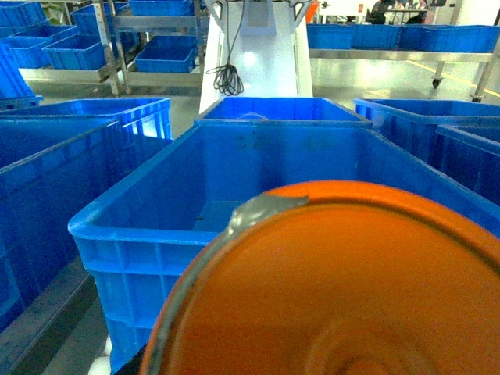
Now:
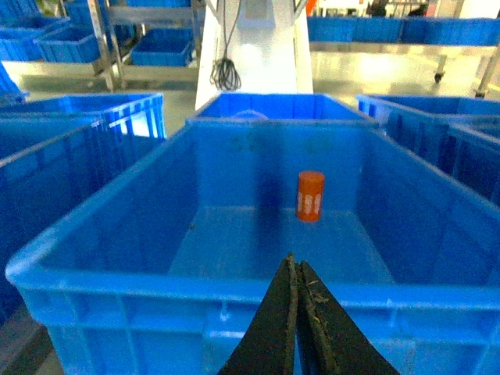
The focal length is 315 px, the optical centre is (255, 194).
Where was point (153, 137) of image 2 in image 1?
[161, 138]
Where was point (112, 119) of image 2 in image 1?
[125, 121]
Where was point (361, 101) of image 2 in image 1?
[358, 104]
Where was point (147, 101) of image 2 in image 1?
[155, 105]
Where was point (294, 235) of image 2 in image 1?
hidden
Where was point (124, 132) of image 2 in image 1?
[135, 133]
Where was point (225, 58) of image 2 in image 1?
[228, 64]
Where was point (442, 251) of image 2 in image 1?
hidden
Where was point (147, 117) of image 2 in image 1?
[155, 120]
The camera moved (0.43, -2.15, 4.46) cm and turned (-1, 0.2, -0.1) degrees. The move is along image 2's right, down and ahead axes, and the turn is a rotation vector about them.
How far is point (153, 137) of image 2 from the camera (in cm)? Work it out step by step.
Match in image 1: (161, 138)
Lens distortion: small
Without the rotation = (161, 138) rotated by (1, -0.2, 0.1) degrees = (160, 132)
Disparity in x = 160 - 153 = 7 px, too small to triangulate
Depth by eye ≈ 90.3 cm
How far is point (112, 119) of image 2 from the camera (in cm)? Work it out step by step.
Match in image 1: (125, 121)
Lens distortion: small
Without the rotation = (125, 121) rotated by (1, -0.2, 0.1) degrees = (123, 115)
Disparity in x = 123 - 112 = 11 px
Pixels from centre = 123 - 255 = -132 px
Depth = (focal length × move right - pixels from centre × move ahead) / disparity = (315 × 0.43 - (-132) × 4.46) / 11 = (135.45 - (-588.72)) / 11 = 724.17 / 11 = 65.8 cm
